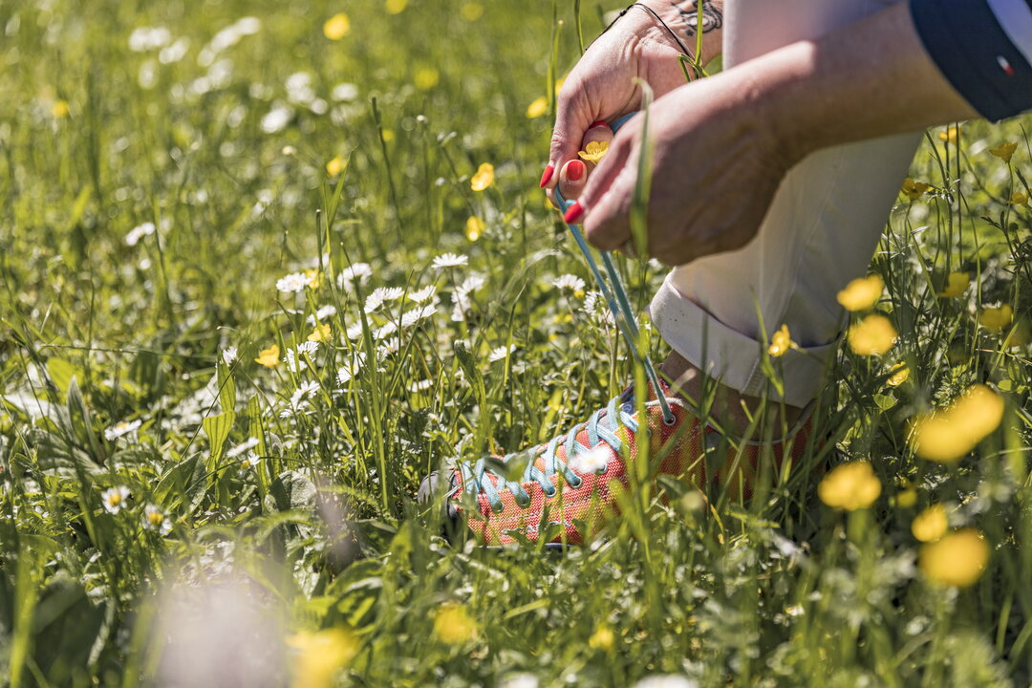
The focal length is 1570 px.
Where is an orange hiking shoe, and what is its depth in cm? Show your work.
Position in the image: (592, 472)
Edges: (419, 501), (809, 423)
Size in the image = √((809 − 419)² + (501 − 423)²) = 398 px
True size ≈ 26.0 cm
Depth = focal length × true size ÷ size in the image = 1570 × 26.0 ÷ 398 = 102.6 cm
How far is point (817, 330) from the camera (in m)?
0.988
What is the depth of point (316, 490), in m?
1.032
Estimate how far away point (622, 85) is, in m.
1.065
